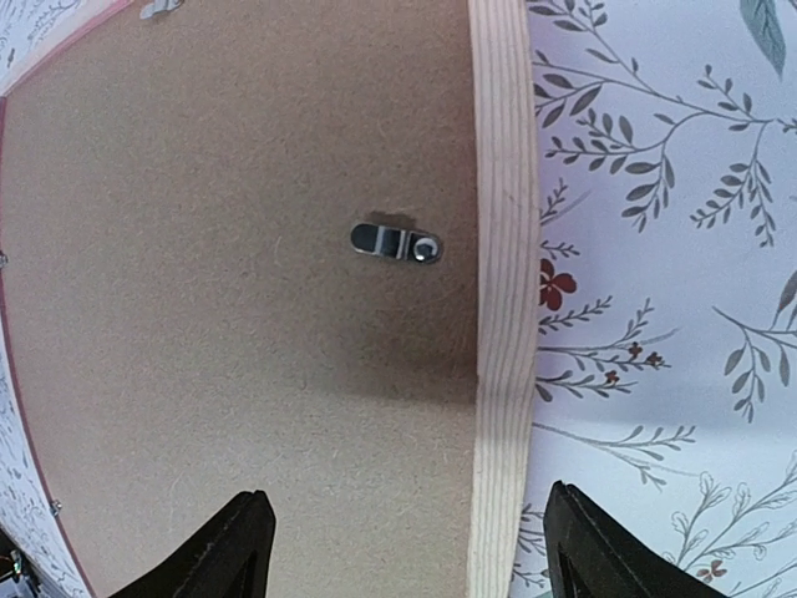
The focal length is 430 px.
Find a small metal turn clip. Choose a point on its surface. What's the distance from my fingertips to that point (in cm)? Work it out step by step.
Where the fingertips would meet: at (406, 514), depth ~ 9.3 cm
Small metal turn clip: at (382, 242), depth ~ 11.7 cm
Ahead = object depth - fingertip depth = 11.7 - 9.3 = 2.4 cm
Right of the fingertips ~ -0.6 cm
Down from the fingertips ~ -6.7 cm
Distance = sqrt(ahead**2 + right**2 + down**2) = sqrt(2.4**2 + (-0.6)**2 + (-6.7)**2) = 7.1 cm
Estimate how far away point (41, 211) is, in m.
0.176
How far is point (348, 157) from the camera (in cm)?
11.6
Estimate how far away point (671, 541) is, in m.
0.108
